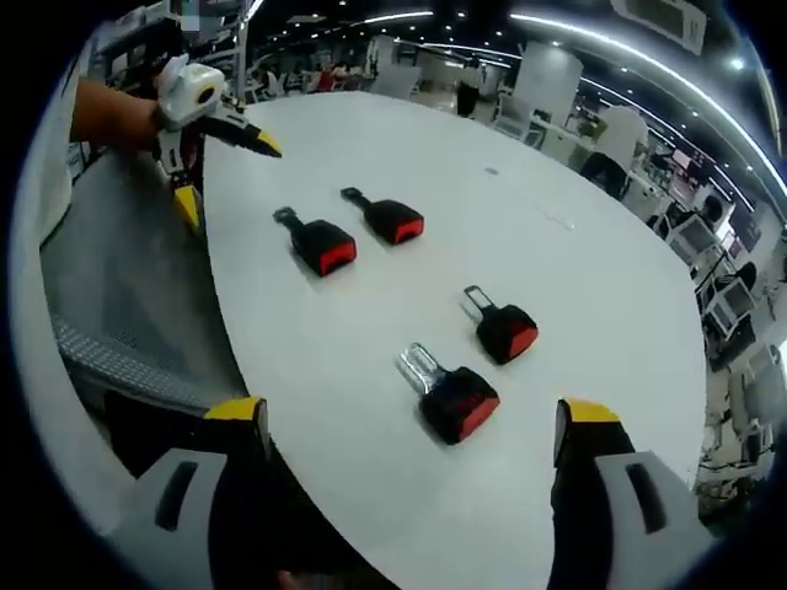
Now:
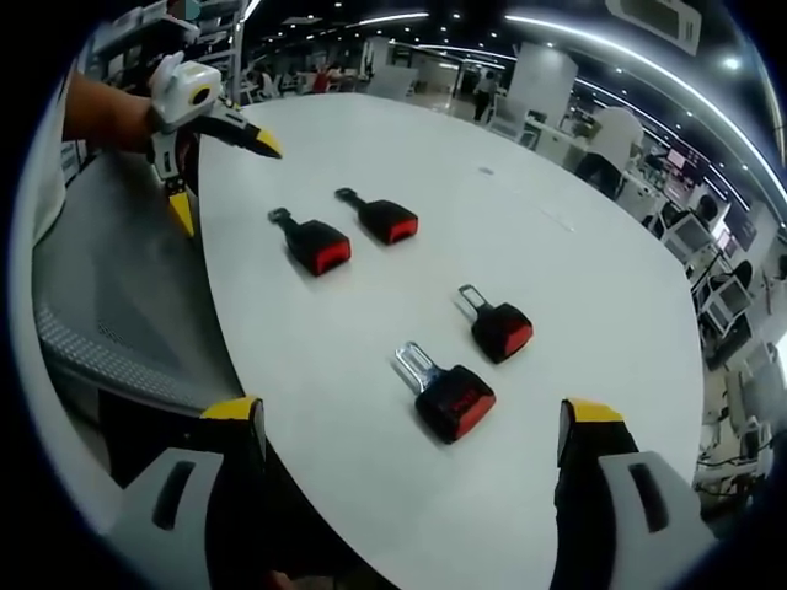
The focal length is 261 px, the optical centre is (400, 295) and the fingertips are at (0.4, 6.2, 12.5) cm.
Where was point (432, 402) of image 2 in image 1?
[436, 404]
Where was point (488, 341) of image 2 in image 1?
[493, 342]
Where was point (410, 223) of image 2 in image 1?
[415, 223]
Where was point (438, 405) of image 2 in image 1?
[443, 407]
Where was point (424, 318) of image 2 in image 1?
[429, 320]
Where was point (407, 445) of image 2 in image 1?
[410, 446]
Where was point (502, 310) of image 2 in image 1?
[507, 311]
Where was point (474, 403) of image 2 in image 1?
[478, 405]
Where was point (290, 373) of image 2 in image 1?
[294, 373]
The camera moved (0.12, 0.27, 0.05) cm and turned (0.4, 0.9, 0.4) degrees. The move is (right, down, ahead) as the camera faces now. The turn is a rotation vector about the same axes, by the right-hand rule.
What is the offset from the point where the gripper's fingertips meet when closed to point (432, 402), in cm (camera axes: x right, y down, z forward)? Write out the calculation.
In image 1: (436, 404)
Lens distortion: small
With the camera's turn undone = (436, 404) rotated by (-0.4, -0.9, -0.4) degrees = (433, 406)
Parallax in y = 406 - 402 = 4 px, too small to triangulate
Depth by eye ≈ 18.1 cm
Right of the camera ≈ 2.4 cm
Down from the camera ≈ 7.9 cm
From the fingertips = (right, down, depth) - fingertips = (2.4, 7.9, 18.1) - (0.4, 6.2, 12.5) = (2.0, 1.7, 5.6) cm
Between the fingers? no
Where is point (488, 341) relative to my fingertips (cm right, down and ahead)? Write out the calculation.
In image 1: (493, 342)
Lens distortion: small
With the camera's turn undone = (493, 342) rotated by (-0.4, -0.9, -0.4) degrees = (489, 343)
Parallax in y = 343 - 341 = 2 px, too small to triangulate
Depth by eye ≈ 23.6 cm
Right of the camera ≈ 8.4 cm
Down from the camera ≈ 4.3 cm
From the fingertips = (right, down, depth) - fingertips = (8.4, 4.3, 23.6) - (0.4, 6.2, 12.5) = (8.0, -1.9, 11.1) cm
Between the fingers? no
